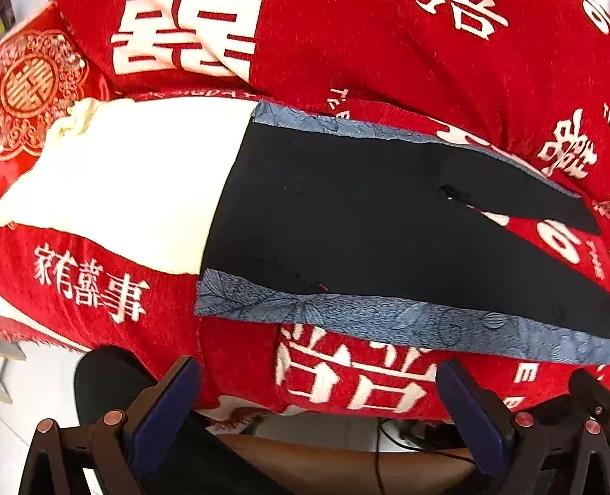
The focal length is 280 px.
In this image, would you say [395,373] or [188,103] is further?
[188,103]

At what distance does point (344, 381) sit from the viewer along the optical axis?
0.288 metres

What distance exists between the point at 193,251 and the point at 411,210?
0.276 meters

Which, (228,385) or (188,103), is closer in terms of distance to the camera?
(228,385)

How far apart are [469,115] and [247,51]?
0.452 m

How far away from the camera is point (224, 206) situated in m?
0.348

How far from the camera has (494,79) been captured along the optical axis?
0.387 m

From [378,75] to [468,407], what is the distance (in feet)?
1.796

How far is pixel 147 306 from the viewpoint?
0.938ft

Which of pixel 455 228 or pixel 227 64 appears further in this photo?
pixel 227 64

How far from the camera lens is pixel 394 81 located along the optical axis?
0.456m

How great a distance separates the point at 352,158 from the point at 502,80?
1.229 ft

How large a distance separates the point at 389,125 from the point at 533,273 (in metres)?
0.356

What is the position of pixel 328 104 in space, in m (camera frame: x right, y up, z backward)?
(0.045, 0.290, -0.516)

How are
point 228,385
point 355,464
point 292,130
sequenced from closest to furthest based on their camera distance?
point 355,464, point 228,385, point 292,130

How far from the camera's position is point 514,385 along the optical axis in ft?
0.883

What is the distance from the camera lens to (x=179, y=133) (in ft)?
1.339

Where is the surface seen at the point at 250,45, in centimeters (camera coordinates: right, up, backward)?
(-10.4, 38.5, -42.8)

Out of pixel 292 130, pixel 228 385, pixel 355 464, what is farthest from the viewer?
pixel 292 130

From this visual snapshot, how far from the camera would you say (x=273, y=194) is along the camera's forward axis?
0.363 metres

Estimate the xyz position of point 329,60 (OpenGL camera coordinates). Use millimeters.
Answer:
(41, 355, -448)

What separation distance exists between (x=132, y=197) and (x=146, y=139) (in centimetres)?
12.6

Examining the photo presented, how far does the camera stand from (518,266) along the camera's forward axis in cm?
31.8
